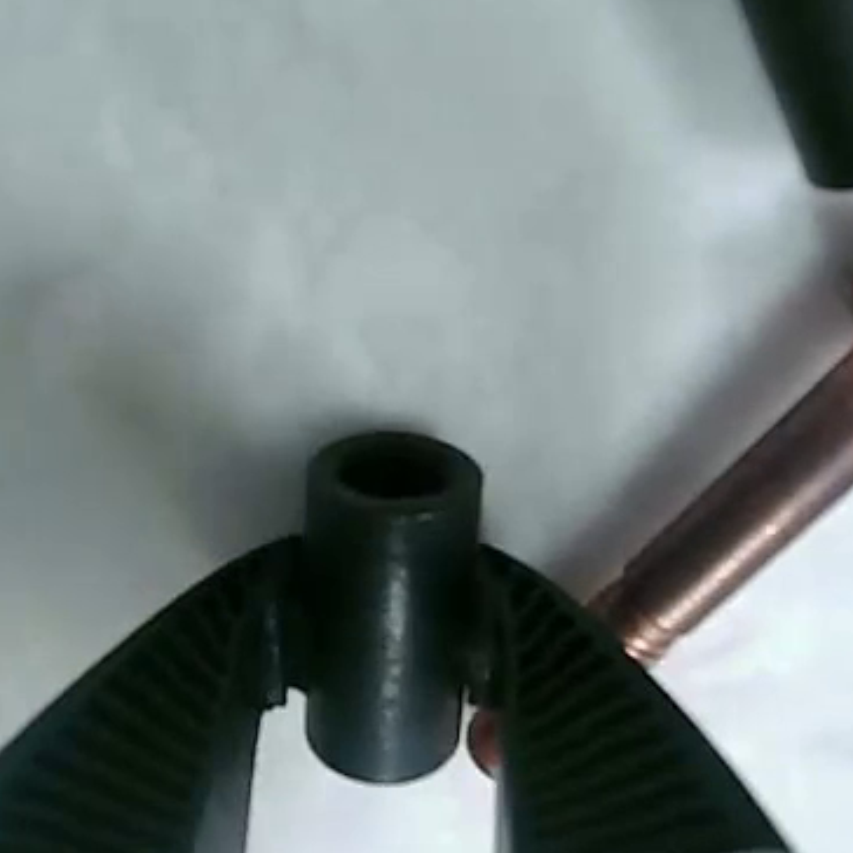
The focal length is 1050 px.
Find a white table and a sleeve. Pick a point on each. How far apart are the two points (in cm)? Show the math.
White table: at (3, 221), depth ~ 13.6 cm
Sleeve: at (390, 549), depth ~ 12.1 cm
Difference across the image ~ 6.5 cm
Depth difference = 13.6 - 12.1 = 1.5 cm
Total distance = sqrt(difference across the image**2 + depth difference**2) = sqrt(6.5**2 + 1.5**2) = 6.7 cm
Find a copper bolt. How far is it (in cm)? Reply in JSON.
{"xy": [823, 467], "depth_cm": 12.8}
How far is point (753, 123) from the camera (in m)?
0.12
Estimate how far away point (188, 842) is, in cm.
8.6
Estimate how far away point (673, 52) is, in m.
0.12
